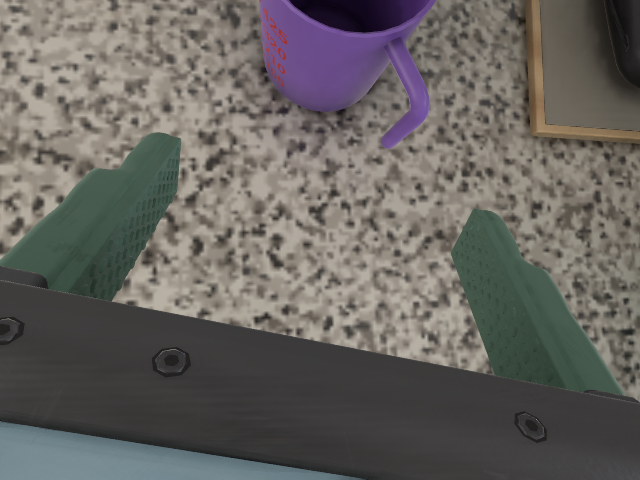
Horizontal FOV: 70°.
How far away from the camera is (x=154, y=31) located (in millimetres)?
303

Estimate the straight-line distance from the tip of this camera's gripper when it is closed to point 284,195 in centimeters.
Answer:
15.4

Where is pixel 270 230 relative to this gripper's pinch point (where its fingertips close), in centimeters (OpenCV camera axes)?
(-3.5, 0.7, 14.7)

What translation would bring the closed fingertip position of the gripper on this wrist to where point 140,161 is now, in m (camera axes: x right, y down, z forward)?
(-0.050, -0.008, -0.030)

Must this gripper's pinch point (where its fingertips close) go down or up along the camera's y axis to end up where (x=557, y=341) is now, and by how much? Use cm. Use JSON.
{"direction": "down", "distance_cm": 3.7}

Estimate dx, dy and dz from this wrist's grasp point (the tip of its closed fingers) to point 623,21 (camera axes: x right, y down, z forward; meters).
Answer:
(0.209, -0.138, 0.164)

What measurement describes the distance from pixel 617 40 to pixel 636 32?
1.4 cm

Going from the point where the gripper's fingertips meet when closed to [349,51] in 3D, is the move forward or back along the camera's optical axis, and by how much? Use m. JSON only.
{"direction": "forward", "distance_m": 0.072}

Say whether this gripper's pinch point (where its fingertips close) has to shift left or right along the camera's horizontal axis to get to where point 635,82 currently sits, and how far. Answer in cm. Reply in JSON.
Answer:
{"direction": "right", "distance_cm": 22.3}

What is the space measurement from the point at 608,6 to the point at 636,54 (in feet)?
0.150

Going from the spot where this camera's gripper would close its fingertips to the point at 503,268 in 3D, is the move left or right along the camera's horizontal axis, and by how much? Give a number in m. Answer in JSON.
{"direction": "right", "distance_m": 0.049}

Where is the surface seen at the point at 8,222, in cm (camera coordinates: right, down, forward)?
(-19.0, -1.1, 27.6)

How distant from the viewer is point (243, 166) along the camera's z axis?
0.988ft

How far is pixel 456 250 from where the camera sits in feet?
0.519

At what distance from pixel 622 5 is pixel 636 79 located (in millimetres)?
52

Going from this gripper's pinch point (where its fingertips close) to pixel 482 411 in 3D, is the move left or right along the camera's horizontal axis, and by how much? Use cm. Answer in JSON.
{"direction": "right", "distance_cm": 2.1}

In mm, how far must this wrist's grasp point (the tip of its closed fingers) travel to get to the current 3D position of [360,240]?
158

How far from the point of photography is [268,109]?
1.011 feet

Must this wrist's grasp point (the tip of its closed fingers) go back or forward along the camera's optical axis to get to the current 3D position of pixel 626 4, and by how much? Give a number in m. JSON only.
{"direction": "forward", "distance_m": 0.161}

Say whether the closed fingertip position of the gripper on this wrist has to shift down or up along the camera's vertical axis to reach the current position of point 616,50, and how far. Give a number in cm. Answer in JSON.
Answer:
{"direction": "up", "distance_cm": 12.2}
